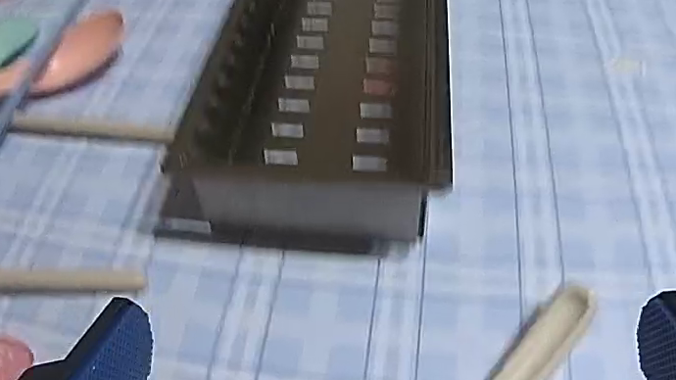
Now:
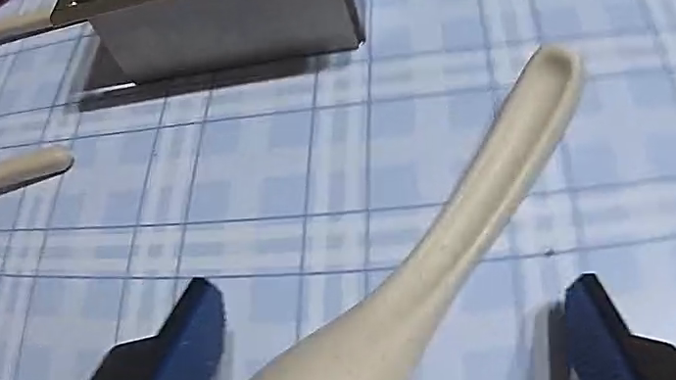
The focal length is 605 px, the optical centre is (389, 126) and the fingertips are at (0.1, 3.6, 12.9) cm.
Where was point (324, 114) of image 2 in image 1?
[384, 298]
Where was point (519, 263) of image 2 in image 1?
out of view
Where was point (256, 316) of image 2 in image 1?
out of view
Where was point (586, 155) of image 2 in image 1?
[584, 365]
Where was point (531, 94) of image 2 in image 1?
[554, 319]
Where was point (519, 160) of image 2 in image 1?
[538, 367]
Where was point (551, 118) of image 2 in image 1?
[565, 339]
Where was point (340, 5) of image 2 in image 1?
[414, 215]
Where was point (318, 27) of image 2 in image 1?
[387, 223]
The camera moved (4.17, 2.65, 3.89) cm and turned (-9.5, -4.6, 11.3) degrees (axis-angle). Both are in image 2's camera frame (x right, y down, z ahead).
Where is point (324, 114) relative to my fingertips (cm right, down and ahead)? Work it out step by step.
Same point in image 1: (384, 298)
Lens distortion: small
With the camera's turn undone = (384, 298) rotated by (9.5, 4.6, -11.3) degrees = (455, 188)
Parallax in x = 455 - 324 = 131 px
Pixels from centre = 455 - 389 = 66 px
Depth = (focal length · move right - pixels from centre · move ahead) / parallax = (605 · 4.17 - 66 · 3.89) / 131 = (2522.85 - 256.74) / 131 = 2266.11 / 131 = 17.3 cm
Right of the camera = (x - centre x) · depth / focal length = (324 - 389) · 17.3 / 605 = -1.9 cm
Down from the camera = (y - centre y) · depth / focal length = (114 - 126) · 17.3 / 605 = -0.3 cm
Offset = (right, down, depth) - fingertips = (-1.9, -0.3, 17.3) - (0.1, 3.6, 12.9) = (-2.0, -3.9, 4.4) cm
Between the fingers? no
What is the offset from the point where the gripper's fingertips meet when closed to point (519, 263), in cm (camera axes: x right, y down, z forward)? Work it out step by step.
Same point in image 1: out of view, so can't triangulate
Depth ≈ 13.5 cm
Right of the camera ≈ 3.0 cm
Down from the camera ≈ 3.2 cm
Offset = (right, down, depth) - fingertips = (3.0, 3.2, 13.5) - (0.1, 3.6, 12.9) = (2.9, -0.4, 0.6) cm
Between the fingers? maybe
